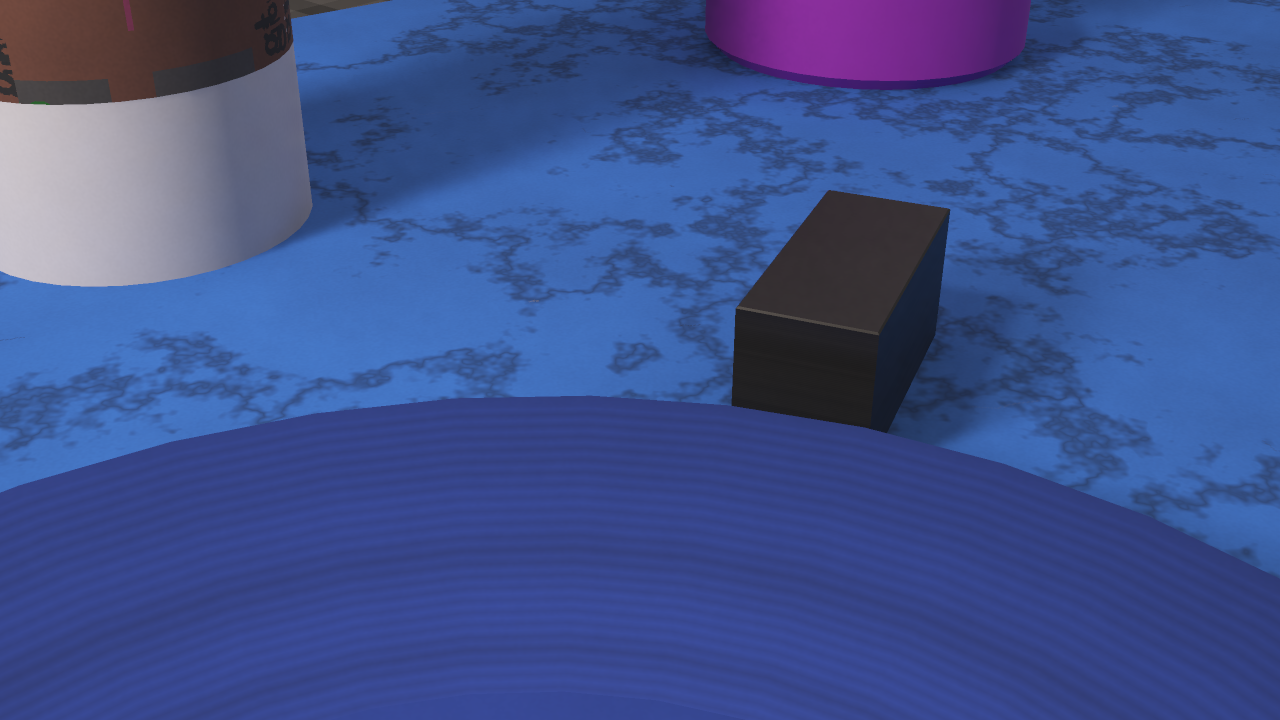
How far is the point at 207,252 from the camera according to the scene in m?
0.30

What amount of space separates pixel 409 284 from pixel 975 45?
199 millimetres

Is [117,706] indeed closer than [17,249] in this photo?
Yes

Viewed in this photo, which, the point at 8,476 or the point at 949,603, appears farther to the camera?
the point at 8,476

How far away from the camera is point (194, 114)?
0.29 meters

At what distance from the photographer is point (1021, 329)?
28.2 cm

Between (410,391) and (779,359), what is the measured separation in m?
0.07

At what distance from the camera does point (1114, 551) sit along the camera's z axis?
191 mm

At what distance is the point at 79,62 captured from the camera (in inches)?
10.79

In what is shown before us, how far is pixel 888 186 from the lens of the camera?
34.8 cm

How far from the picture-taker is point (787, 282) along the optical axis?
23.8 centimetres

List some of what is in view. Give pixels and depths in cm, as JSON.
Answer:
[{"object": "block", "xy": [843, 312], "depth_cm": 22.8}]

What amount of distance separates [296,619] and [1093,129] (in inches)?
10.90

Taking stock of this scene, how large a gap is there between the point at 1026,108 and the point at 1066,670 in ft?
0.83

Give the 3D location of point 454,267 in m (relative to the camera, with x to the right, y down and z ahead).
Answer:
(-0.040, -0.020, 0.306)

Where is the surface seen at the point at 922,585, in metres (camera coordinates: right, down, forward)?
(0.038, 0.031, 0.191)

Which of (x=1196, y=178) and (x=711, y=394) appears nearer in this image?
(x=711, y=394)

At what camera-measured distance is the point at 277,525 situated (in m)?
0.20
